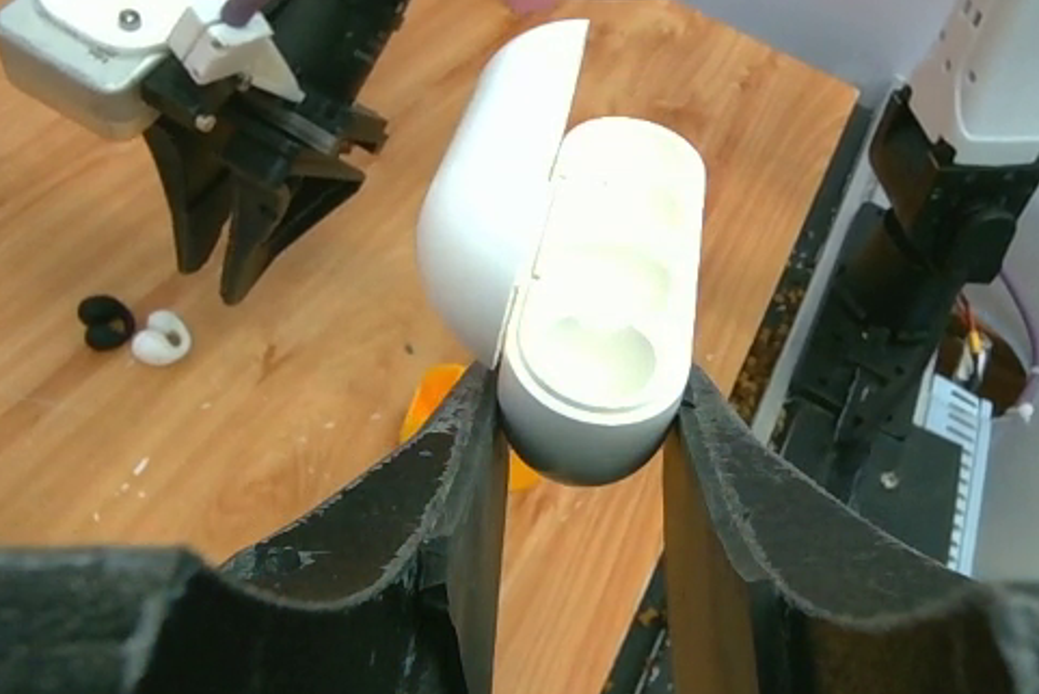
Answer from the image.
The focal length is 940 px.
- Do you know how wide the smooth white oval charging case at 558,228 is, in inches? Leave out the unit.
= 1.4
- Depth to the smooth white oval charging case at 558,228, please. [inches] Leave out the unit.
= 4.6
